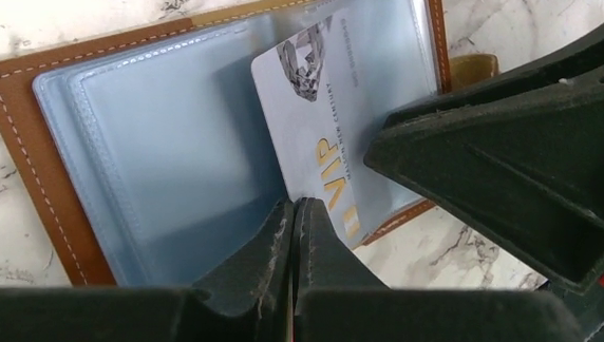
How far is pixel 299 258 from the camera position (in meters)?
0.097

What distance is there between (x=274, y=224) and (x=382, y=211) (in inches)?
3.12

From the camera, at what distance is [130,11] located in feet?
0.436

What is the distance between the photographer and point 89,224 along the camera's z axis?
13.5 centimetres

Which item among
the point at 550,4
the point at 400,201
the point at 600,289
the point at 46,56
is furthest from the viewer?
the point at 600,289

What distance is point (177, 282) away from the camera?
0.489ft

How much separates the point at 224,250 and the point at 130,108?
0.182 ft

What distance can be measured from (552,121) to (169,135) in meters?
0.113

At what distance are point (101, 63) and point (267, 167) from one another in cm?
6.0

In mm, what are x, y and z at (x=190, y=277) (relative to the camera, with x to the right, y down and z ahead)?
(-36, 34, 151)

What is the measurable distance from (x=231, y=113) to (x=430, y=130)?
64 mm

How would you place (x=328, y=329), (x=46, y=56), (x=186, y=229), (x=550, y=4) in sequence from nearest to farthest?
1. (x=328, y=329)
2. (x=46, y=56)
3. (x=186, y=229)
4. (x=550, y=4)

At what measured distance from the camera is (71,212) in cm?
13.2

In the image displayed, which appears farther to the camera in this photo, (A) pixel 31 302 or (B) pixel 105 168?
(B) pixel 105 168

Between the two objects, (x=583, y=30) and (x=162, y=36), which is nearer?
(x=162, y=36)

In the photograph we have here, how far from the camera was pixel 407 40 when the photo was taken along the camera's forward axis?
0.572ft

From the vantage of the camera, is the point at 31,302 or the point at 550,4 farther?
the point at 550,4

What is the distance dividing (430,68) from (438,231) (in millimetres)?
80

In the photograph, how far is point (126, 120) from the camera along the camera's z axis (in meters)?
0.131

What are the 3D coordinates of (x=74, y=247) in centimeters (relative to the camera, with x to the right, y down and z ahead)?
(-6.5, 2.2, 13.5)

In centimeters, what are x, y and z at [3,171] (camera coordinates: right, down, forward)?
(-8.1, 0.0, 12.7)

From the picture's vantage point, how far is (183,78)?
137mm

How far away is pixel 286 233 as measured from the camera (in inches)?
4.37
